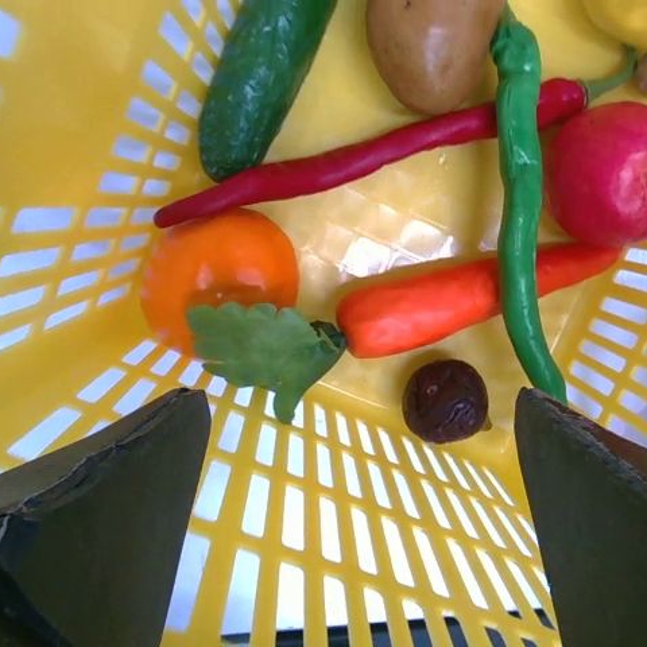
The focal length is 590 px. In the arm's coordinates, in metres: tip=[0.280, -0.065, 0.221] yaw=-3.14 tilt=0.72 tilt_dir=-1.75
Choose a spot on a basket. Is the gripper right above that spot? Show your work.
Basket: at (123, 54)
Going straight down, the gripper lands at: (310, 304)
Offset right in the image ≈ -0.069 m
Offset up in the image ≈ 0.101 m
Image right, in the arm's axes = (cos(yaw), sin(yaw)) = (cos(-3.14), sin(-3.14)) = (-1.000, -0.002)
Image up, in the arm's axes = (-sin(yaw), cos(yaw)) = (0.002, -1.000)
Move = offset right × image right + offset up × image up = -0.069 × (-1.000, -0.002) + 0.101 × (0.002, -1.000) = (0.069, -0.101) m
New position = tip + move = (0.280, -0.065) + (0.069, -0.101) = (0.349, -0.166) m
Length of the move = √(0.069² + (-0.101)²) = 0.122 m
Lined up (within 0.02 m)? 0.122 ≥ 0.02, so no
